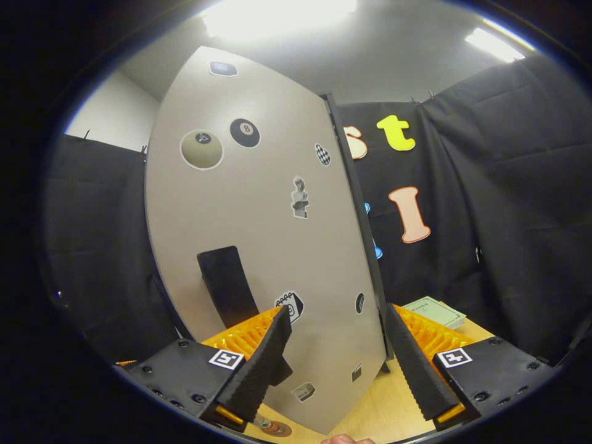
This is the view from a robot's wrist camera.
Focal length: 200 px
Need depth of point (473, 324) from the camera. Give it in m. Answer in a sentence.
Point (473, 324) is at a depth of 0.405 m.
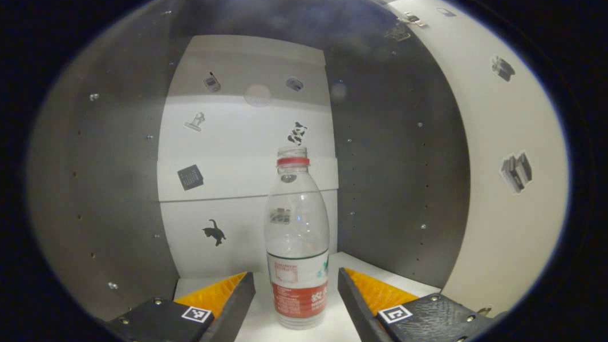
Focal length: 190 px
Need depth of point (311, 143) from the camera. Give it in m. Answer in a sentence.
Point (311, 143) is at a depth of 0.397 m.
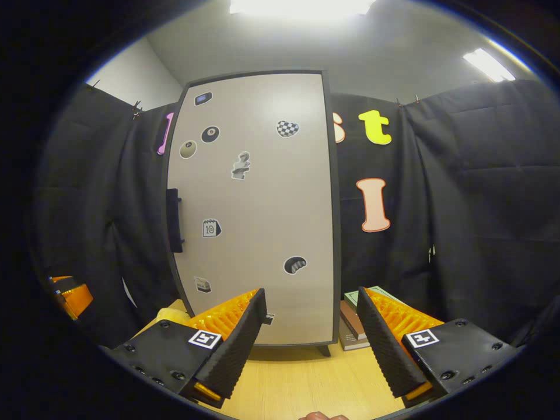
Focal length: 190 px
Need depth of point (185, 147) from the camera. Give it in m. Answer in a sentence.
Point (185, 147) is at a depth of 0.371 m.
